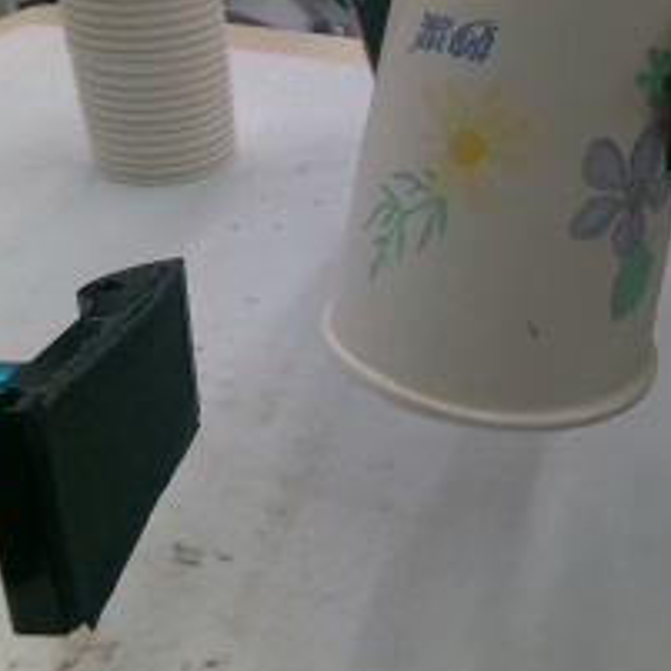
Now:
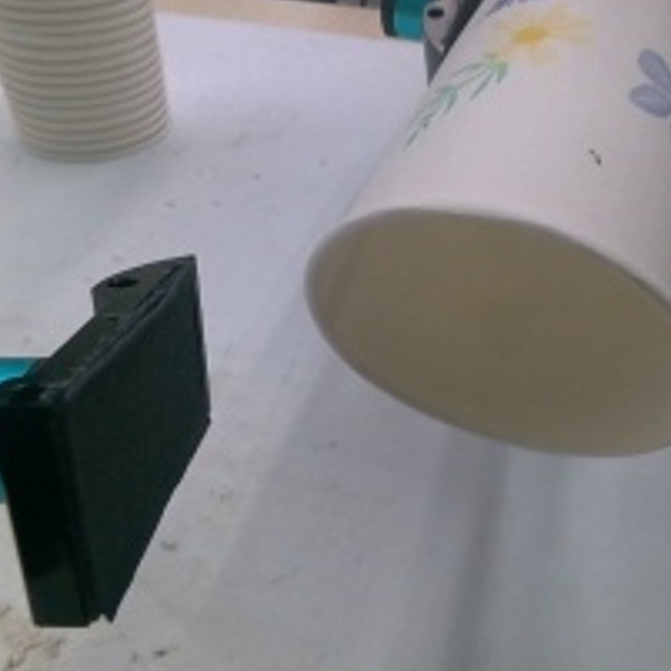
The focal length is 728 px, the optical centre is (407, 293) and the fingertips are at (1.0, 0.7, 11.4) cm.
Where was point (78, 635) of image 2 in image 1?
[132, 641]
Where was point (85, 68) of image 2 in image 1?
[159, 95]
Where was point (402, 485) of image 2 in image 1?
[457, 508]
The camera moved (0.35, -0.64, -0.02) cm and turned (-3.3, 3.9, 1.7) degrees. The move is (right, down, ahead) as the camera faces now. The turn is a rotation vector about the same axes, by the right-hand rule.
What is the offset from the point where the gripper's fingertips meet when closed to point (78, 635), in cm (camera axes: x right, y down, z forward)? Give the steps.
Match in image 1: (132, 641)
Lens distortion: small
Corrected for the turn = (132, 641) rotated by (3.3, -3.9, -1.7) degrees = (92, 608)
Disparity in y = 608 − 635 = -27 px
Pixels from centre = 608 − 293 = 315 px
Depth = (focal length × move down − pixels from centre × move ahead) ÷ disparity = (728 × (-0.64) − 315 × (-0.02)) ÷ (-27) = (-465.92 − (-6.3)) ÷ (-27) = -459.62 ÷ (-27) = 17.0 cm
Right of the camera ≈ -7.8 cm
Down from the camera ≈ 8.1 cm
Offset = (right, down, depth) − fingertips = (-7.8, 8.1, 17.0) − (1.0, 0.7, 11.4) = (-8.8, 7.4, 5.6) cm
Is that point where the fingertips would close? no
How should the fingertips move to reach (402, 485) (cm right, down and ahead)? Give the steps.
Match in image 1: (457, 508)
Lens distortion: small
Corrected for the turn = (457, 508) rotated by (3.3, -3.9, -1.7) degrees = (413, 462)
Disparity in y = 462 − 485 = -23 px
Pixels from centre = 462 − 293 = 169 px
Depth = (focal length × move down − pixels from centre × move ahead) ÷ disparity = (728 × (-0.64) − 169 × (-0.02)) ÷ (-23) = (-465.92 − (-3.38)) ÷ (-23) = -462.54 ÷ (-23) = 20.1 cm
Right of the camera = (x − centre x) × depth ÷ focal length = (402 − 407) × 20.1 ÷ 728 = -0.1 cm
Down from the camera = (y − centre y) × depth ÷ focal length = (485 − 293) × 20.1 ÷ 728 = 5.3 cm
Offset = (right, down, depth) − fingertips = (-0.1, 5.3, 20.1) − (1.0, 0.7, 11.4) = (-1.1, 4.6, 8.7) cm
Is that point where the fingertips would close? no
